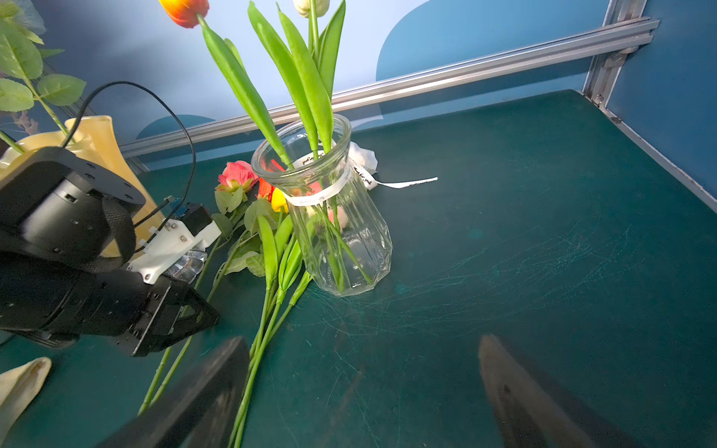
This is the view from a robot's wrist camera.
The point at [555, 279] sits 0.267 m from the camera.
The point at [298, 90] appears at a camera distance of 0.221 m.
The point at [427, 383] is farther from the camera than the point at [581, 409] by 0.174 m.
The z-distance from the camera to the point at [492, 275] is 0.287 m.
